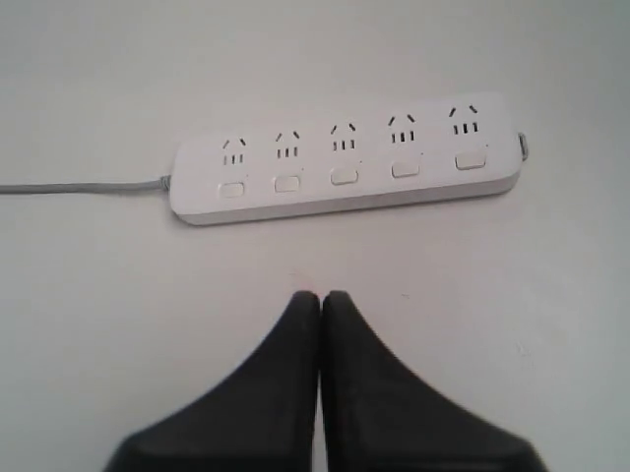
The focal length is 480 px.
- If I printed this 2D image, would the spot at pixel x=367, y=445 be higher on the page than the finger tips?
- no
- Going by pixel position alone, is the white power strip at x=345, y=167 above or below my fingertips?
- above
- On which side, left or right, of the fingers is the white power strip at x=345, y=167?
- right
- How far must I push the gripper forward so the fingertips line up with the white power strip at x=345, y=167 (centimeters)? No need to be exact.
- 21 cm
